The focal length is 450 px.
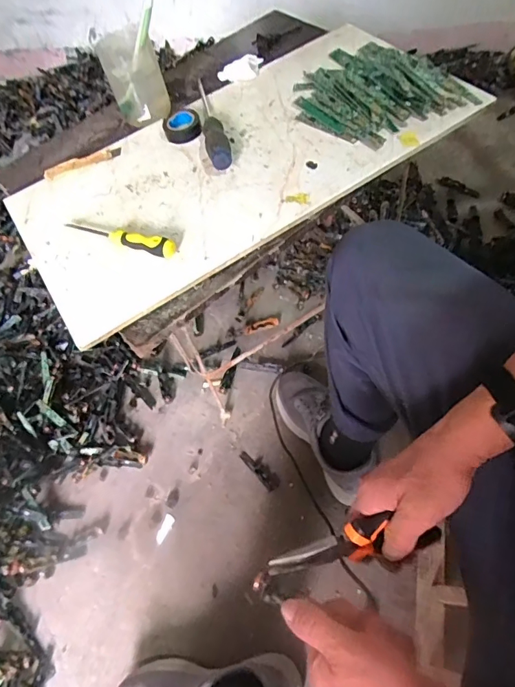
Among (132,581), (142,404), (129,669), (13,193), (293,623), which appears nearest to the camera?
(293,623)

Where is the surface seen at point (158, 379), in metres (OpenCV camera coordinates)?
(-0.203, 0.073, 0.924)

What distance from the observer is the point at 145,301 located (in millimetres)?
496

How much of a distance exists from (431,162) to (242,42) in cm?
53.7

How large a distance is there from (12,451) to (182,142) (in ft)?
2.009

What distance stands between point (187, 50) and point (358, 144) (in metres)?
1.027

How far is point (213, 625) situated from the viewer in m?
0.699

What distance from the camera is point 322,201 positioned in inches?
20.92

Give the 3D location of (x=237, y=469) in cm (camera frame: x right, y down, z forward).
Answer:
(-3.7, 22.8, 81.9)

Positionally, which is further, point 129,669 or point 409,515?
point 129,669

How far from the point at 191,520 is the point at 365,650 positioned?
525 mm

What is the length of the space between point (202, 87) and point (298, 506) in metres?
0.675

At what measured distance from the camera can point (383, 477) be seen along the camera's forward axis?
0.365 meters

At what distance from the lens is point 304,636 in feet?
1.060

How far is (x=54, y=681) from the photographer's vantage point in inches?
26.88

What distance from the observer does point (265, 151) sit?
58.7 cm

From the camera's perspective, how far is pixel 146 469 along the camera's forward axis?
83.8cm

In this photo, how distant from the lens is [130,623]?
71.9cm

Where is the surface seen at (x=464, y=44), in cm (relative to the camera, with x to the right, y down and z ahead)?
(48.1, -69.5, 105.1)

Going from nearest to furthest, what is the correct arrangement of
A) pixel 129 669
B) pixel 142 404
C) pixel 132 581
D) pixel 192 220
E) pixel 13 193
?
1. pixel 192 220
2. pixel 13 193
3. pixel 129 669
4. pixel 132 581
5. pixel 142 404

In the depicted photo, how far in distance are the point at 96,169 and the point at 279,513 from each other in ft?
1.971

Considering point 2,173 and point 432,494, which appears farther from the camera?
point 2,173

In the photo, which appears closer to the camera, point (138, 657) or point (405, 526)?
point (405, 526)
